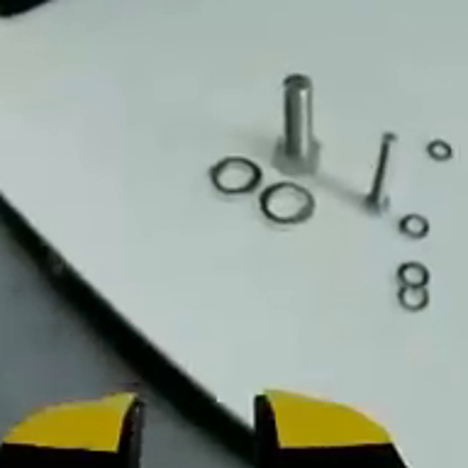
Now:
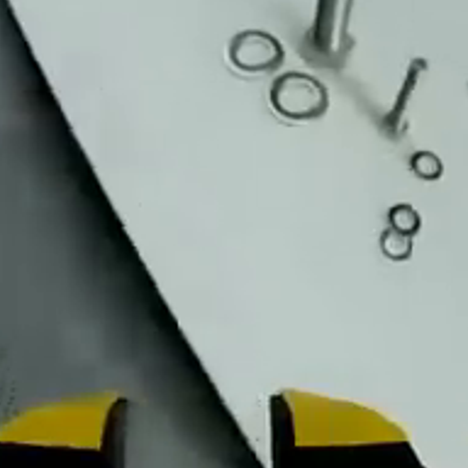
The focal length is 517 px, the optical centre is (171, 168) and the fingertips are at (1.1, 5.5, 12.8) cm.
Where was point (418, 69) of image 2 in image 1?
[388, 143]
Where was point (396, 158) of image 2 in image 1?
[387, 228]
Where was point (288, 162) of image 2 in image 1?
[292, 261]
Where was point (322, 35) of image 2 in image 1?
[293, 144]
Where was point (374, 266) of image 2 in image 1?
[395, 322]
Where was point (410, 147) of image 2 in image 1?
[396, 215]
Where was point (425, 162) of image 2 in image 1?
[413, 223]
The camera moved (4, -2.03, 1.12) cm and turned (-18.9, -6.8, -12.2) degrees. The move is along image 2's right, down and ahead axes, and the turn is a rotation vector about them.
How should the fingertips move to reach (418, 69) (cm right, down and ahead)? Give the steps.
In image 1: (388, 143)
Lens distortion: too large to triangulate
Depth ≈ 22.4 cm
Right of the camera ≈ 11.8 cm
Down from the camera ≈ -4.7 cm
From the fingertips = (right, down, depth) − fingertips = (11.8, -4.7, 22.4) − (1.1, 5.5, 12.8) = (10.7, -10.2, 9.6) cm
Between the fingers? no
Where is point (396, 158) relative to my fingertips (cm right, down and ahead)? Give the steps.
In image 1: (387, 228)
Lens distortion: large, but it mostly cancels out here
Without the rotation = (387, 228) rotated by (18.9, 6.8, 12.2) degrees = (463, 110)
Shift in x = 463 − 396 = 67 px
Pixels from centre = 463 − 171 = 292 px
Depth = (focal length × move right − pixels from centre × move ahead) ÷ shift = (517 × 4 − 292 × 1.12) ÷ 67 = (2068 − 327.04) ÷ 67 = 1740.96 ÷ 67 = 26.0 cm
Right of the camera ≈ 12.1 cm
Down from the camera ≈ -0.5 cm
From the fingertips = (right, down, depth) − fingertips = (12.1, -0.5, 26.0) − (1.1, 5.5, 12.8) = (11.0, -6.0, 13.2) cm
Between the fingers? no
